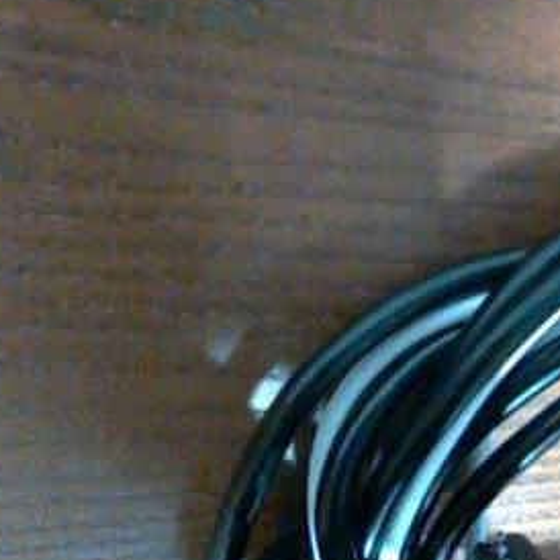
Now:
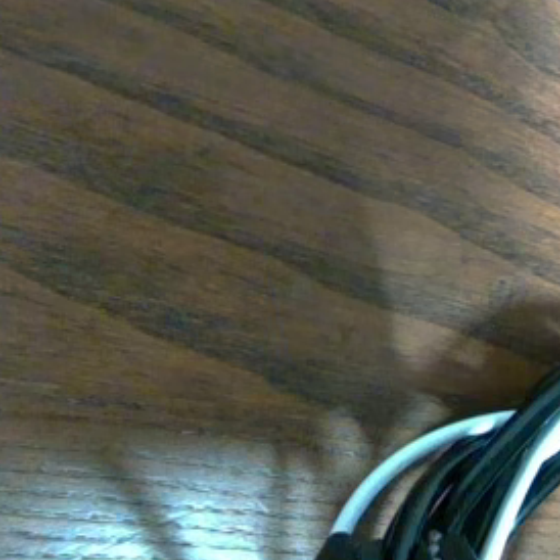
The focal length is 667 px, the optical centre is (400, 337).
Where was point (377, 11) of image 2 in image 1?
out of view
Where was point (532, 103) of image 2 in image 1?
out of view
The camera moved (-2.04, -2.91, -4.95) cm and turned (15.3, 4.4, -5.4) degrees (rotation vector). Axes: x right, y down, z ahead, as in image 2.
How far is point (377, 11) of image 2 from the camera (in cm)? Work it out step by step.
Same point in image 1: out of view, so can't triangulate
Estimated depth ≈ 10.4 cm
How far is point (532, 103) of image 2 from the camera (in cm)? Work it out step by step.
Same point in image 1: out of view, so can't triangulate
Estimated depth ≈ 11.7 cm
